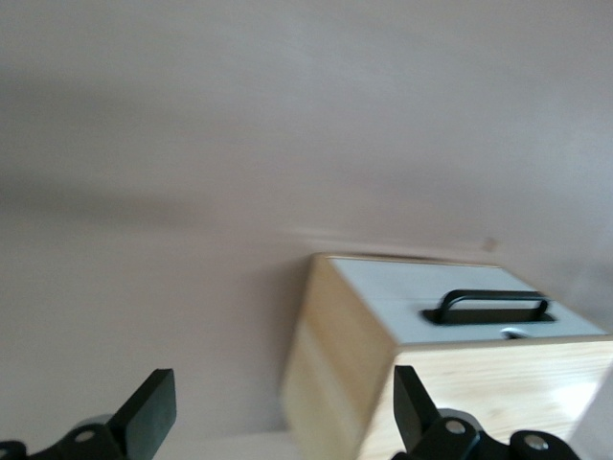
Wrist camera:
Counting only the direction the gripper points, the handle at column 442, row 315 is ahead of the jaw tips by 22.3 cm.
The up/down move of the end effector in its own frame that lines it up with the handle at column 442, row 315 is 4.3 cm down.
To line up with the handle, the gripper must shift right.
